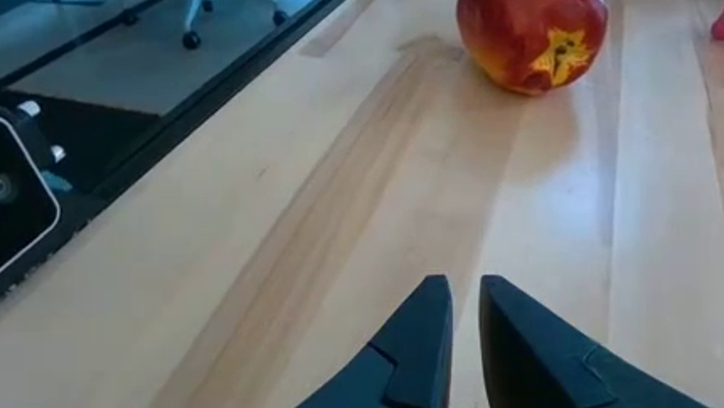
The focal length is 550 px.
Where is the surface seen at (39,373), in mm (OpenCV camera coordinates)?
(-90, 48, 163)

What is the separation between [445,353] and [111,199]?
0.589 ft

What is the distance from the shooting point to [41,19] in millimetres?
2410

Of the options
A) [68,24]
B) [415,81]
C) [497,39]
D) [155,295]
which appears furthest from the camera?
[68,24]

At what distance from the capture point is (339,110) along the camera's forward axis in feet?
0.891

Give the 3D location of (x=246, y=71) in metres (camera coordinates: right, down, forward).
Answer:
(-0.060, -0.069, 0.300)

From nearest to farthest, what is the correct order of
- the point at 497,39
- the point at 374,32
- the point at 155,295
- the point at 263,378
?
the point at 263,378, the point at 155,295, the point at 497,39, the point at 374,32

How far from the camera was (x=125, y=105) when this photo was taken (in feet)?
6.010

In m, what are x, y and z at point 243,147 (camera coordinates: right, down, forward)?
(-0.051, -0.024, 0.248)

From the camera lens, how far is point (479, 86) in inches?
11.34

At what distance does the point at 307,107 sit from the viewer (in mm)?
275

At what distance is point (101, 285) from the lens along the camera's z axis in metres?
0.188

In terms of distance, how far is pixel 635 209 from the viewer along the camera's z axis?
0.682ft

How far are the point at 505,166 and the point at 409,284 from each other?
8.1 cm

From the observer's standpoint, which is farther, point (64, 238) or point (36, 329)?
point (64, 238)

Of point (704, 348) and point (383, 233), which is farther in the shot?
point (383, 233)

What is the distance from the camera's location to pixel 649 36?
339 mm

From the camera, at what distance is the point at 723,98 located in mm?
275

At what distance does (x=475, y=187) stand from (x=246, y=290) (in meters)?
0.099

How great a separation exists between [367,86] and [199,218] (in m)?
0.120

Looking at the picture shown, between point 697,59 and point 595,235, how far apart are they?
0.618ft

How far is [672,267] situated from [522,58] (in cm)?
12.1

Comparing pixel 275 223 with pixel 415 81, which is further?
pixel 415 81
